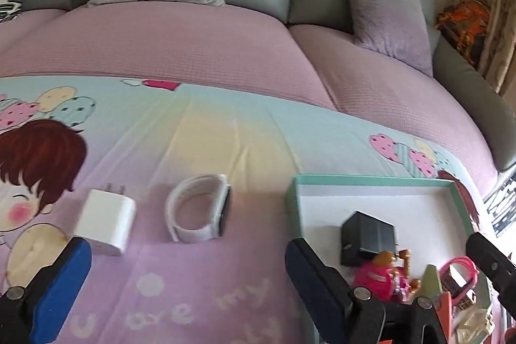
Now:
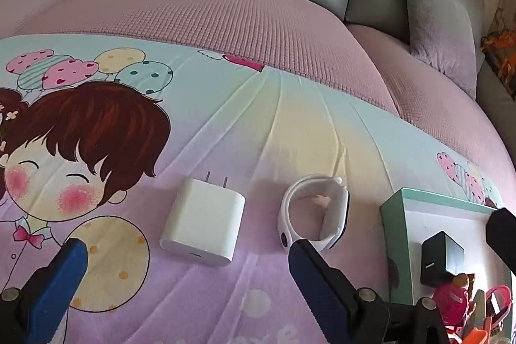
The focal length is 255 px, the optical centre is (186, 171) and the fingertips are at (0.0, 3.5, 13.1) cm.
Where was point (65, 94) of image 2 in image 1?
[12, 134]
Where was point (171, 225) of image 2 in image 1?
[75, 224]
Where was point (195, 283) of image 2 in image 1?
[101, 270]
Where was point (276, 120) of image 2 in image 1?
[177, 133]
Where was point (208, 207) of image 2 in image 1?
[101, 210]
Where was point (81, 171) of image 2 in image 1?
[23, 192]
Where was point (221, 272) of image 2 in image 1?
[121, 260]
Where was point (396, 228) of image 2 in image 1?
[295, 214]
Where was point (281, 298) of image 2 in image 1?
[174, 281]
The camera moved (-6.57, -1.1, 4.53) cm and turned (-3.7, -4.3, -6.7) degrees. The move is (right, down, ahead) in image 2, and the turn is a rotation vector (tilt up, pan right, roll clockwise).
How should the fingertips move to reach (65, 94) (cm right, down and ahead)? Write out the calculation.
In image 1: (12, 134)
Lens distortion: too large to triangulate
Estimated depth ≈ 22.2 cm
Right of the camera ≈ -11.9 cm
Down from the camera ≈ -7.5 cm
From the fingertips = (right, down, depth) - fingertips = (-11.9, -7.5, 22.2) - (0.0, 3.5, 13.1) = (-11.9, -11.0, 9.1) cm
Would the fingertips close on that exact spot? no
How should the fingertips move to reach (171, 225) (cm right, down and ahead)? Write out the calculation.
In image 1: (75, 224)
Lens distortion: too large to triangulate
Estimated depth ≈ 14.0 cm
Right of the camera = (x - centre x) × depth / focal length = (171 - 186) × 14.0 / 255 = -0.8 cm
Down from the camera = (y - centre y) × depth / focal length = (225 - 171) × 14.0 / 255 = 3.0 cm
From the fingertips = (right, down, depth) - fingertips = (-0.8, 3.0, 14.0) - (0.0, 3.5, 13.1) = (-0.8, -0.5, 0.9) cm
Would the fingertips close on that exact spot? maybe
